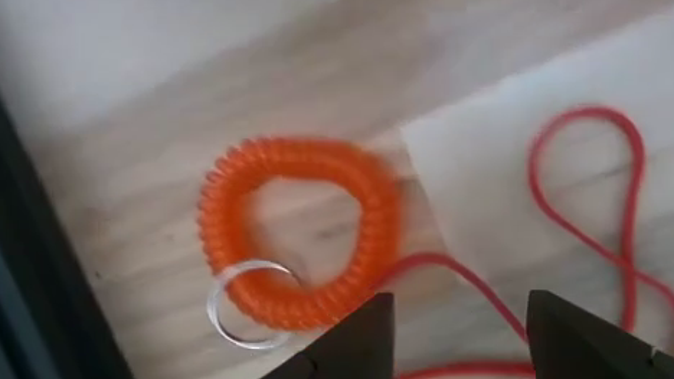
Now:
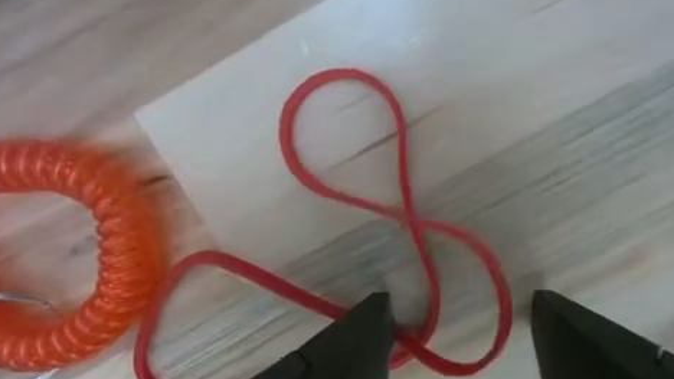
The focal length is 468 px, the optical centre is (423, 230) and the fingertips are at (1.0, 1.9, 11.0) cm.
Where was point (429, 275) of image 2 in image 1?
[626, 303]
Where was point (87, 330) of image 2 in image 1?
[335, 302]
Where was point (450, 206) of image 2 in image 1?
[659, 241]
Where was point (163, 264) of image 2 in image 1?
[396, 256]
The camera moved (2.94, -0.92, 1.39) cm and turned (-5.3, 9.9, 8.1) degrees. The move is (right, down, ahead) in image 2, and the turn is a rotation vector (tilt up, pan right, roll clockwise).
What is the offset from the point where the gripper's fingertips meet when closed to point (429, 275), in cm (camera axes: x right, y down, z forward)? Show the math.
In image 1: (626, 303)
Lens distortion: small
Without the rotation = (626, 303) rotated by (5.3, -9.9, -8.1) degrees = (540, 234)
Parallax in x = 540 - 429 = 111 px
Pixels from centre = 540 - 423 = 117 px
Depth = (focal length · move right - pixels from centre · move ahead) / parallax = (468 · 2.94 - 117 · 1.39) / 111 = (1375.92 - 162.63) / 111 = 1213.29 / 111 = 10.9 cm
Right of the camera = (x - centre x) · depth / focal length = (429 - 423) · 10.9 / 468 = 0.1 cm
Down from the camera = (y - centre y) · depth / focal length = (275 - 230) · 10.9 / 468 = 1.0 cm
Offset = (right, down, depth) - fingertips = (0.1, 1.0, 10.9) - (1.0, 1.9, 11.0) = (-0.9, -0.9, -0.1) cm
Between the fingers? yes
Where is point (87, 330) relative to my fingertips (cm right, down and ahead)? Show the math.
In image 1: (335, 302)
Lens distortion: small
Without the rotation = (335, 302) rotated by (5.3, -9.9, -8.1) degrees = (258, 278)
Parallax in x = 258 - 87 = 171 px
Pixels from centre = 258 - 423 = -165 px
Depth = (focal length · move right - pixels from centre · move ahead) / parallax = (468 · 2.94 - (-165) · 1.39) / 171 = (1375.92 - (-229.35)) / 171 = 1605.27 / 171 = 9.4 cm
Right of the camera = (x - centre x) · depth / focal length = (87 - 423) · 9.4 / 468 = -6.7 cm
Down from the camera = (y - centre y) · depth / focal length = (330 - 230) · 9.4 / 468 = 2.0 cm
Offset = (right, down, depth) - fingertips = (-6.7, 2.0, 9.4) - (1.0, 1.9, 11.0) = (-7.7, 0.1, -1.6) cm
Between the fingers? no
